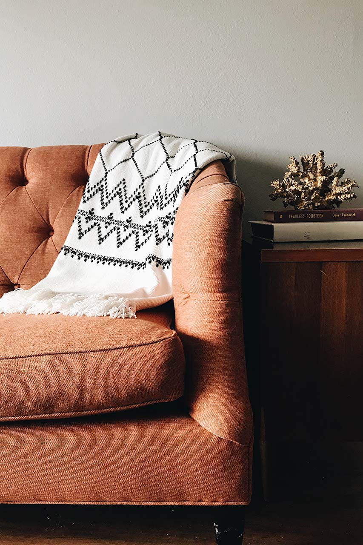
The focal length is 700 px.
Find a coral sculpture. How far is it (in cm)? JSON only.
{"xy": [313, 185], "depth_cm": 171.7}
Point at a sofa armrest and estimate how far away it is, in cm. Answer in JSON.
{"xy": [211, 305], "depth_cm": 131.6}
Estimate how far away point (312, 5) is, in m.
1.923
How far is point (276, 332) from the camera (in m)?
1.546
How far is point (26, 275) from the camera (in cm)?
178.8
